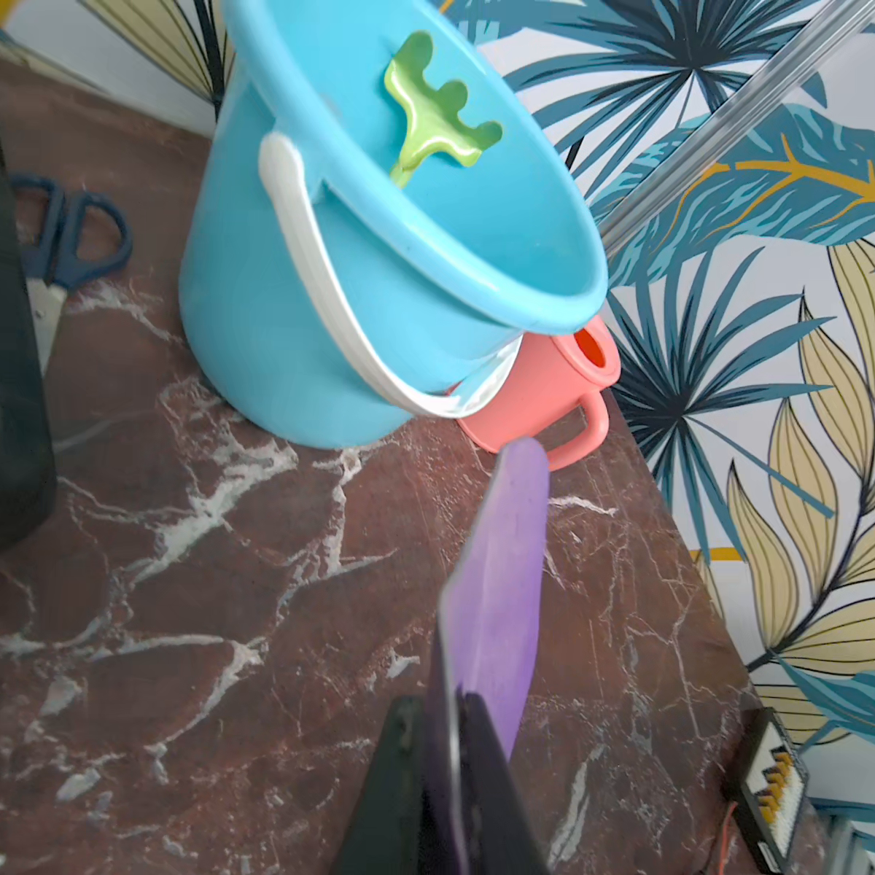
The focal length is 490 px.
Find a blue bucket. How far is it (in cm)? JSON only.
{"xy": [365, 293], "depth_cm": 19.6}
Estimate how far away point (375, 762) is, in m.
0.075
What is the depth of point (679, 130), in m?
0.625
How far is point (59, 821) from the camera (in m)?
0.180
